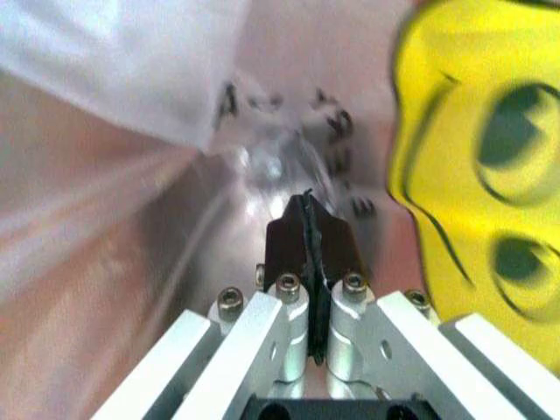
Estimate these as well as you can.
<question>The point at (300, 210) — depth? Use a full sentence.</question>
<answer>The distance from the camera to the point at (300, 210) is 0.126 m.</answer>
